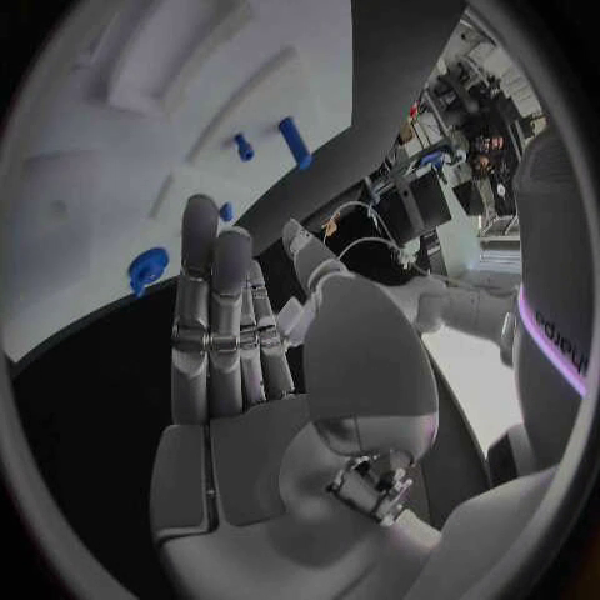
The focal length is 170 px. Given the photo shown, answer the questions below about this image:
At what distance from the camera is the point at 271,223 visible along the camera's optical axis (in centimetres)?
45.0

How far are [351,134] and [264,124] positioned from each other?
0.18 meters

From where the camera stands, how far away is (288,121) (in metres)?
0.13

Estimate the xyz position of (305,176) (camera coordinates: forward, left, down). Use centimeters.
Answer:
(29.9, -1.9, -19.3)

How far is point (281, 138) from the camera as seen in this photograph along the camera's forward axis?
0.15m

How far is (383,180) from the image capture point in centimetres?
88.7

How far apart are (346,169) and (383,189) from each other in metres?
0.93

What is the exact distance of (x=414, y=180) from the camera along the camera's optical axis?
83.9 centimetres

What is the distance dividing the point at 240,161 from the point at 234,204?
0.08 meters

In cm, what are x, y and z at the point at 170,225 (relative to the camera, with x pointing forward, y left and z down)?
(16.0, 14.9, -7.0)

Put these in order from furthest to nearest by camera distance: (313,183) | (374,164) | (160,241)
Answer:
1. (374,164)
2. (313,183)
3. (160,241)

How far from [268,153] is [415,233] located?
1.14m

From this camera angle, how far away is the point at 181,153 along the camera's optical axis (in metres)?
0.10

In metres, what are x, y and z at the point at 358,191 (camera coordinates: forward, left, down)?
(1.124, -0.470, -0.647)

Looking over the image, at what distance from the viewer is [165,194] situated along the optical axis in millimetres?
117

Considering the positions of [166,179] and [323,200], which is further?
[323,200]

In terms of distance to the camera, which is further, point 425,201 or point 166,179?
point 425,201

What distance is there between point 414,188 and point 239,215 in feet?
3.75

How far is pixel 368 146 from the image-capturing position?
0.29 meters

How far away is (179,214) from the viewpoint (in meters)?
0.16

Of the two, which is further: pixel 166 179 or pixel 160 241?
pixel 160 241

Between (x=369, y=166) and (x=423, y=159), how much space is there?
2.325 ft

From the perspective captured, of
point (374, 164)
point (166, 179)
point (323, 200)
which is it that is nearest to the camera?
point (166, 179)
